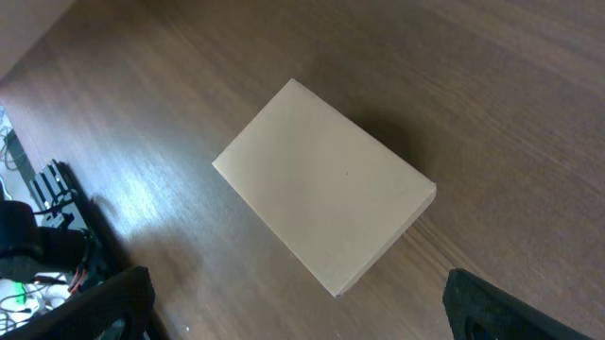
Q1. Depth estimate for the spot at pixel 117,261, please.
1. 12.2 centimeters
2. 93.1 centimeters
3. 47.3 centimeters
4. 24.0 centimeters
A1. 3. 47.3 centimeters

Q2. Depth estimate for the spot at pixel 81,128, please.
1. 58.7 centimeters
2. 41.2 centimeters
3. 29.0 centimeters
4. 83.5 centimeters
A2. 1. 58.7 centimeters

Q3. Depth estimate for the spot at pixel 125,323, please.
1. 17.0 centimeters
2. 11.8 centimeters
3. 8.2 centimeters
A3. 3. 8.2 centimeters

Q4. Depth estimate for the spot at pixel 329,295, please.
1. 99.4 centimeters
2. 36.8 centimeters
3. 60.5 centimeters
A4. 2. 36.8 centimeters

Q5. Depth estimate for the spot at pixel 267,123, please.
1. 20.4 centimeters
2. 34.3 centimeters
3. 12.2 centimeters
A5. 2. 34.3 centimeters

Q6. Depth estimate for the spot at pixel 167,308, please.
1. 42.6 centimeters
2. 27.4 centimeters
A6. 1. 42.6 centimeters

